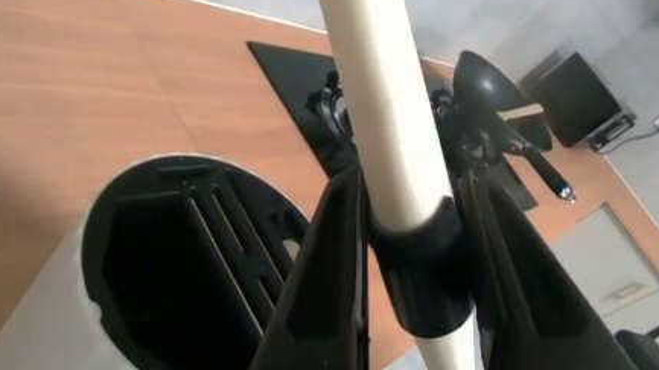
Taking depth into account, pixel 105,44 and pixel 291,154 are 261 millimetres apart.
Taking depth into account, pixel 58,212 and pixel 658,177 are 1914 millimetres apart.
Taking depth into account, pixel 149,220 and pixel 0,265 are 210 millimetres apart.
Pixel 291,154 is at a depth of 720 millimetres.
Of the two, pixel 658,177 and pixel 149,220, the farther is pixel 658,177.
